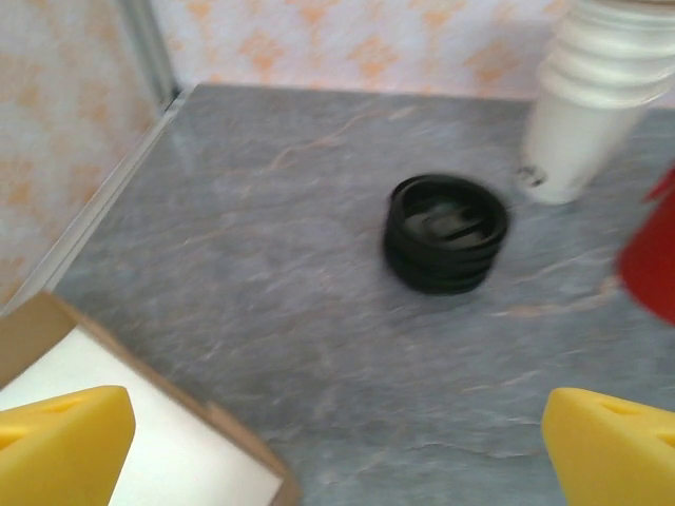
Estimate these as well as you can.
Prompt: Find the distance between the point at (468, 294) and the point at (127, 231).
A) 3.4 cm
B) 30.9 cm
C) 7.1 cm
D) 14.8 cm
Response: B

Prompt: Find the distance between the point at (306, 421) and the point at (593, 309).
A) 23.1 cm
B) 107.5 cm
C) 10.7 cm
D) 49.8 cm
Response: A

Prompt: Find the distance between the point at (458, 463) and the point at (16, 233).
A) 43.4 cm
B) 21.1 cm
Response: A

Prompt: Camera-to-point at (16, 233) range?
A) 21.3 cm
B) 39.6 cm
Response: B

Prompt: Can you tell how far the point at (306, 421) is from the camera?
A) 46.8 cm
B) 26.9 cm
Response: B

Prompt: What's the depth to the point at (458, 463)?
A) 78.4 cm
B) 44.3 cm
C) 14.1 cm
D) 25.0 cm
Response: D

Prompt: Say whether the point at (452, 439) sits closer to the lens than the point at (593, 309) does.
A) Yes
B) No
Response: A

